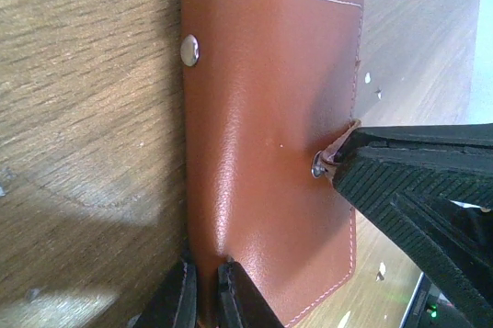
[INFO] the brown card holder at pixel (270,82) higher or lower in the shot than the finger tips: higher
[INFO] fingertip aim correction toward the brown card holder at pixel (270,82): 1.5 cm to the right and 5.1 cm up
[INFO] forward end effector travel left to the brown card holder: 1.3 cm
